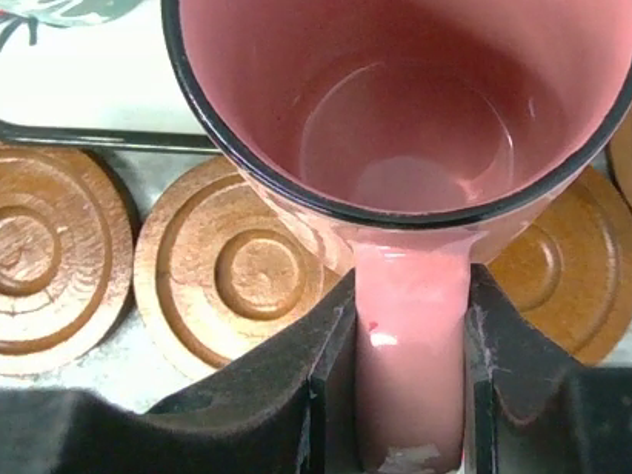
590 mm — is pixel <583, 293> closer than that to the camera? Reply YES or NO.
YES.
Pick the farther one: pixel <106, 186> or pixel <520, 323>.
Pixel <106, 186>.
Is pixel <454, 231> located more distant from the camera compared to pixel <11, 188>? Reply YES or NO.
NO.
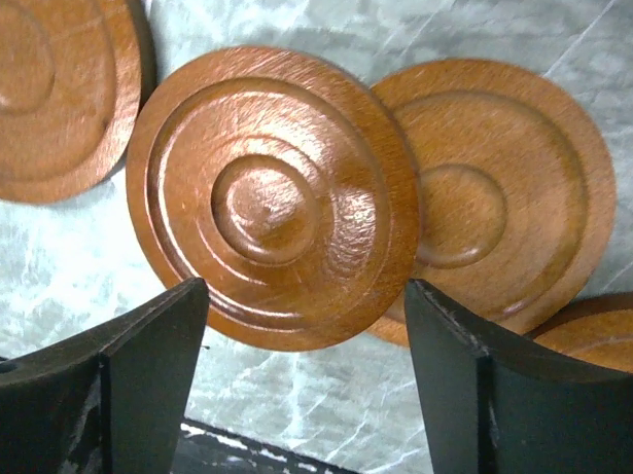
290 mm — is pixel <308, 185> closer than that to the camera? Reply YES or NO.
YES.
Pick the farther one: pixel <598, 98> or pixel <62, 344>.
Pixel <598, 98>.
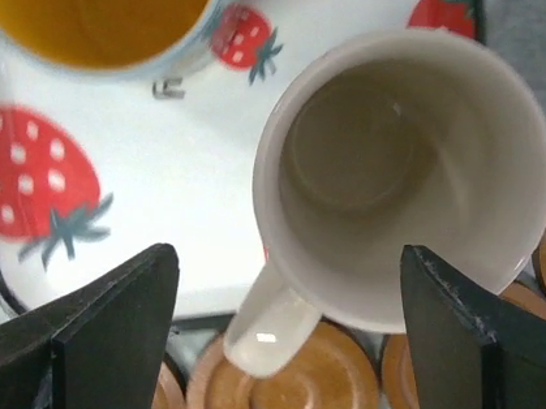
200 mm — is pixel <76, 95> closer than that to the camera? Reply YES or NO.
NO.
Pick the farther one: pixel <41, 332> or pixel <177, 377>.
Pixel <177, 377>.
